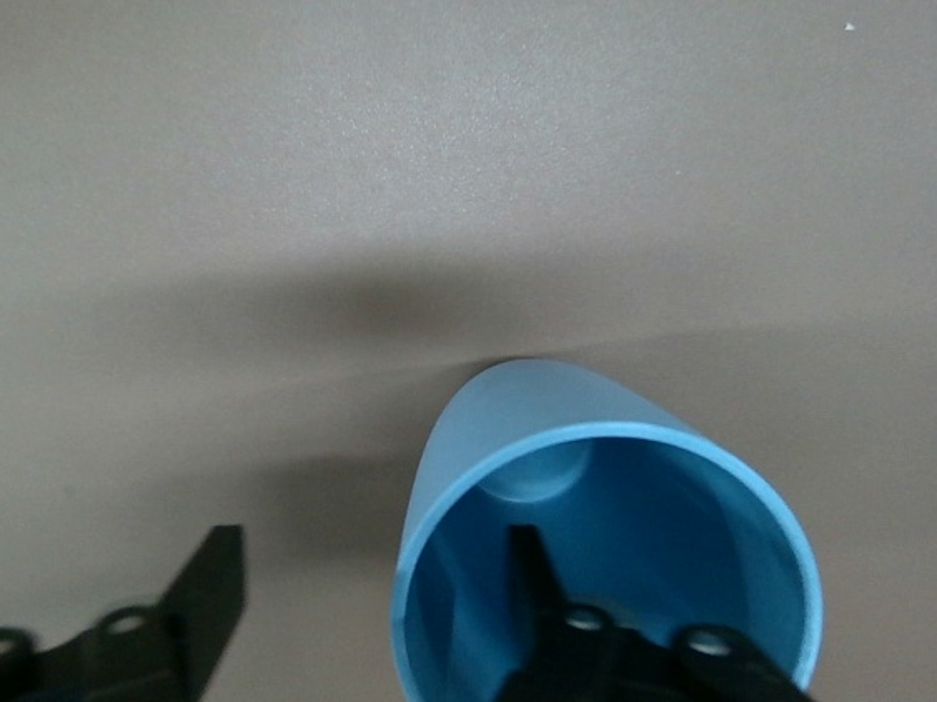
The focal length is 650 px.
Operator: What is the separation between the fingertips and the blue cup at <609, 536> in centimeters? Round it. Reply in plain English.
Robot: Distance from the fingertips to the blue cup at <609, 536>: 8 centimeters.
